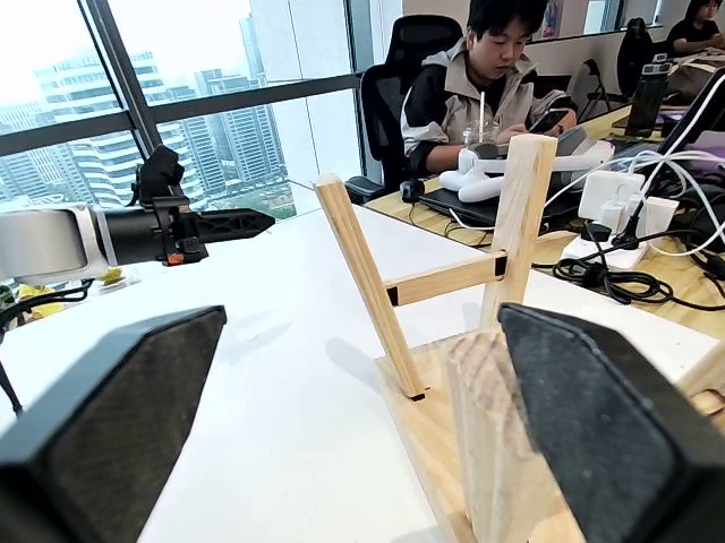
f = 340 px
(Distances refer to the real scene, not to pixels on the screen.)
Can you estimate how far the spot at pixel x=185, y=384 is from the spot at pixel x=496, y=80?
~1.382 m
Can you estimate how far the spot at pixel x=308, y=390 is from the spot at pixel x=707, y=253?
~0.605 m
Can you estimate how far the spot at pixel x=412, y=153 is from the spot at pixel x=573, y=239?
~0.738 m
Hey, which is nearer the camera, the spot at pixel x=308, y=390 or the spot at pixel x=131, y=338?
the spot at pixel x=131, y=338
Depth estimate for the spot at pixel x=573, y=239, please.
~0.601 m
